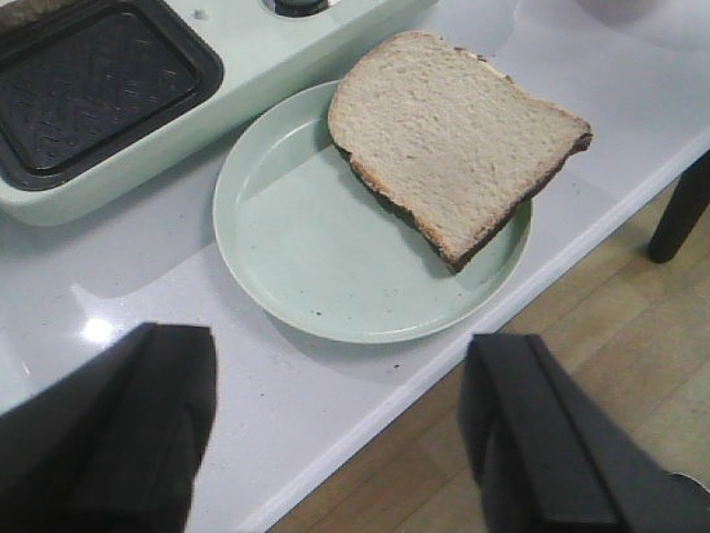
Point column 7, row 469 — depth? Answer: 70 mm.
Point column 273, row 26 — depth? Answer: 382 mm.
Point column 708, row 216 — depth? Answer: 1264 mm.
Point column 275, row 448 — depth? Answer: 324 mm.
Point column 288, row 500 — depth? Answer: 315 mm.
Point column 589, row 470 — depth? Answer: 81 mm.
